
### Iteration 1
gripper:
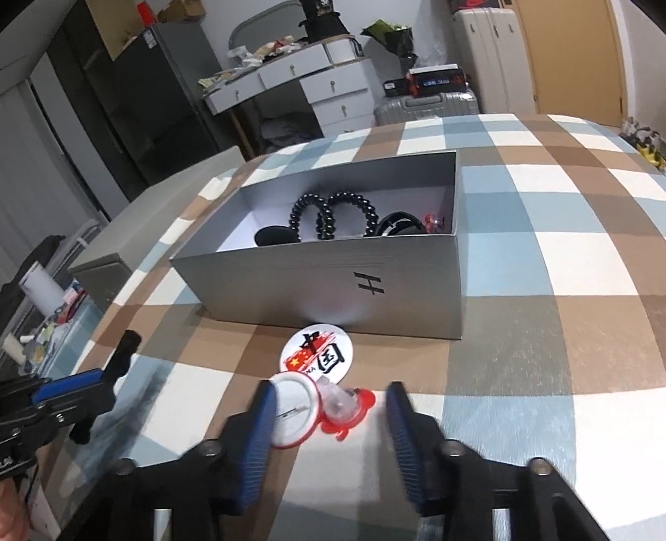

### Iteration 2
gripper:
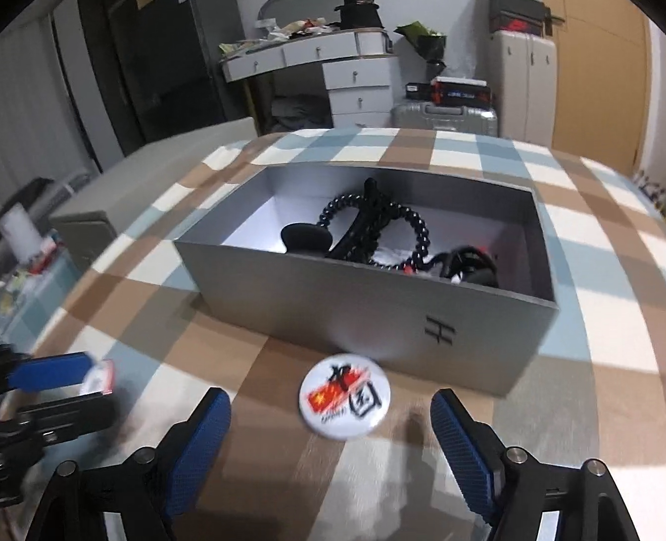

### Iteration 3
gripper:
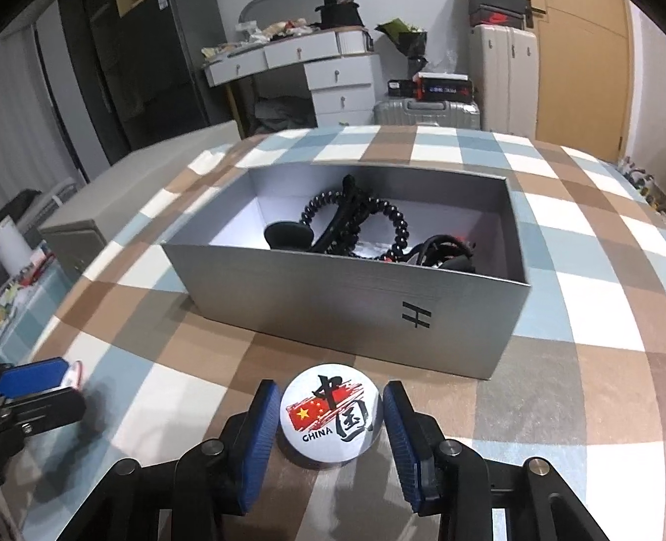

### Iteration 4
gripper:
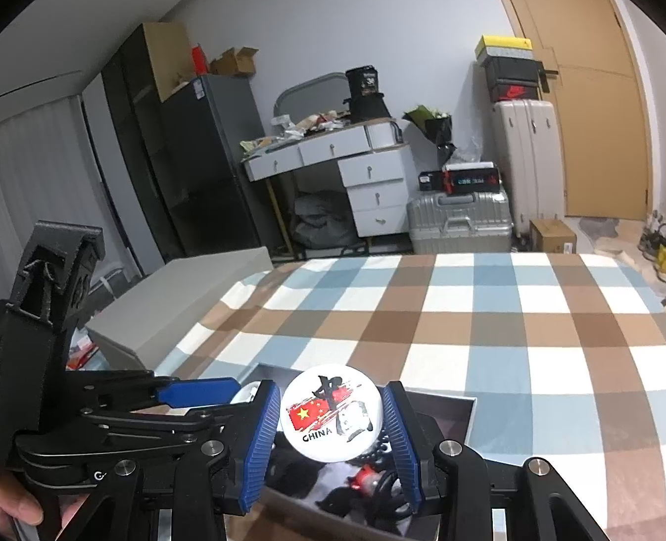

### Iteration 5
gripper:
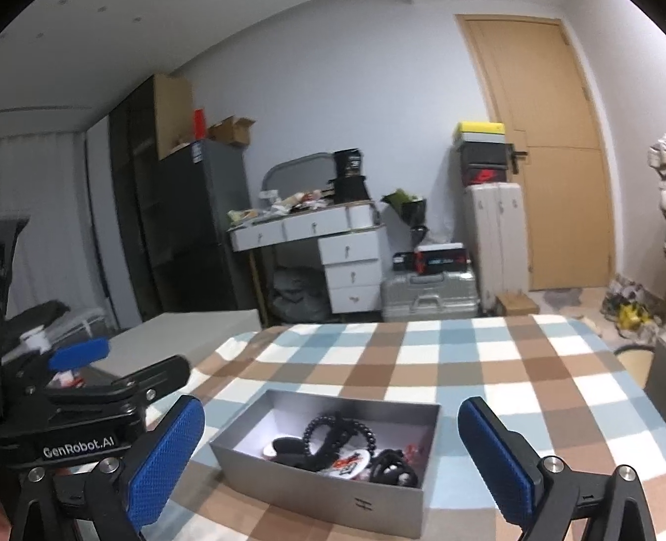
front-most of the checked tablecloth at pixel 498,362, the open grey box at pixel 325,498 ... open grey box
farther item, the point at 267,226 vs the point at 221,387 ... point at 267,226
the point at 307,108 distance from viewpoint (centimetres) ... 206.7
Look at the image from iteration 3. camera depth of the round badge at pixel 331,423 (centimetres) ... 10.9
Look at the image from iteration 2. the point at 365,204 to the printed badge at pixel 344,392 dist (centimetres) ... 10.4
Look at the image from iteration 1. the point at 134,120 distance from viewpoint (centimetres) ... 172.2
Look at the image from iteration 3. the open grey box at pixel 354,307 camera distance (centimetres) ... 12.9
